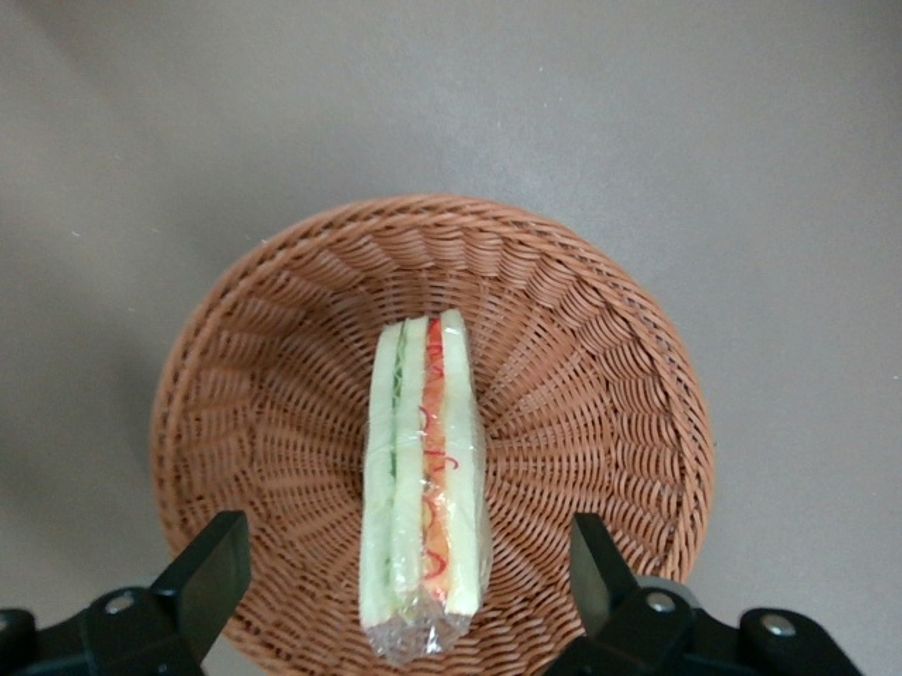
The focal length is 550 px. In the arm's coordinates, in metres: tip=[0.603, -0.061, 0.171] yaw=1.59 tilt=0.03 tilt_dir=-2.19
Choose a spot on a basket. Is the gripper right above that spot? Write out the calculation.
Basket: pixel (594, 407)
Where the gripper would land: (432, 434)
Gap right in the image ~ 0.090 m
Gap up in the image ~ -0.008 m, ignoring height (the point only appears above the landing spot because of the viewpoint)
Image right, in the arm's axes = (cos(yaw), sin(yaw)) = (cos(1.59), sin(1.59)) = (-0.019, 1.000)
Image up, in the arm's axes = (-sin(yaw), cos(yaw)) = (-1.000, -0.019)
Move = gap right * image right + gap up * image up = 0.090 * (-0.019, 1.000) + (-0.008) * (-1.000, -0.019) = (0.006, 0.090) m
Goal = tip + move = (0.603, -0.061) + (0.006, 0.090) = (0.609, 0.029) m
Distance to move = sqrt(0.006**2 + 0.090**2) = 0.090 m
Lined up (within 0.02 m)? 0.090 >= 0.02, so no
